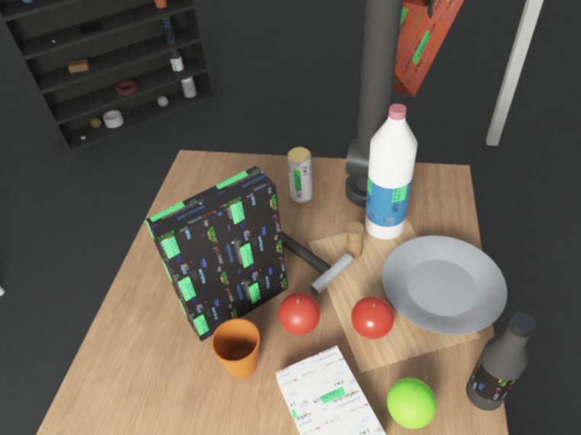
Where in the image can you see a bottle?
(390, 175)

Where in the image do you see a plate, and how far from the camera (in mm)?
(445, 285), 948 mm

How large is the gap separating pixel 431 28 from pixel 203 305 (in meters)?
0.885

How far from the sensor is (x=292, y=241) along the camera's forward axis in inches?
40.39

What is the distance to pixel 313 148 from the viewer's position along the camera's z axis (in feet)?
7.631

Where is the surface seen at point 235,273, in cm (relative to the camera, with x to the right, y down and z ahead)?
(-9.7, 9.9, 84.0)

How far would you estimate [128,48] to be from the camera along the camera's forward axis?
2417mm

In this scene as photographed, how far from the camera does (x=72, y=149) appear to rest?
242.7cm

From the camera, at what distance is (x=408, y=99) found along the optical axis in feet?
8.408

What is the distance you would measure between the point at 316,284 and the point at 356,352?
0.500 ft

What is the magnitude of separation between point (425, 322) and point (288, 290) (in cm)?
27.5

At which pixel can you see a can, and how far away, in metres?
(300, 174), 1.071 metres

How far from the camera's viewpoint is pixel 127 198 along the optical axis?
2.166 metres

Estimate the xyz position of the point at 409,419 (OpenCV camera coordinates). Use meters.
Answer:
(0.183, 0.312, 0.731)

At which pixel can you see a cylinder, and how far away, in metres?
[354,239], 0.970 metres

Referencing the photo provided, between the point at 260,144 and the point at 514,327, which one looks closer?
the point at 514,327

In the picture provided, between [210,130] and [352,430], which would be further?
[210,130]

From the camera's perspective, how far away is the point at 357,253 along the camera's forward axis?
1.005 m

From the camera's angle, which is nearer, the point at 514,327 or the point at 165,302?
the point at 514,327

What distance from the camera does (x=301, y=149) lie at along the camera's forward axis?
3.512 ft

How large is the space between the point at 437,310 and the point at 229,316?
0.400 meters
